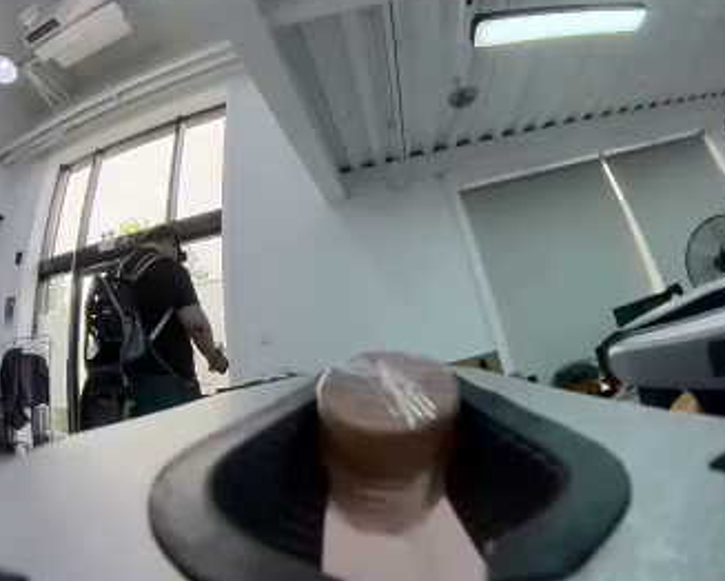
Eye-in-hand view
* **estimated 3D distance, the spot at pixel (433,58) to the spot at pixel (298,276):** 7.3 feet
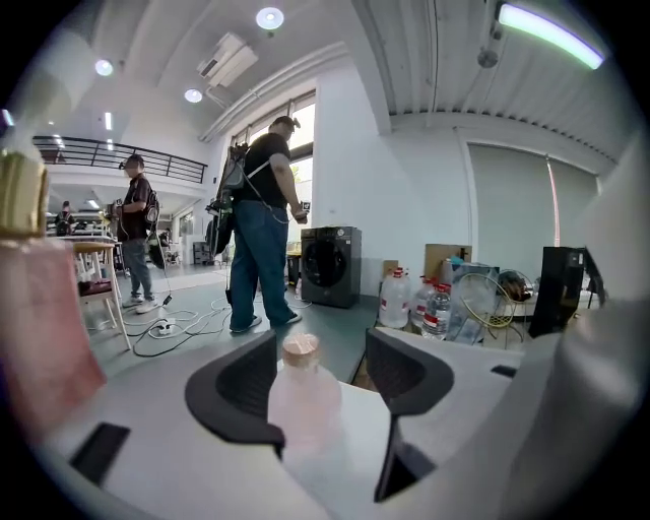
* **estimated 3D distance, the spot at pixel (307,240) to the spot at pixel (361,188):** 4.0 feet
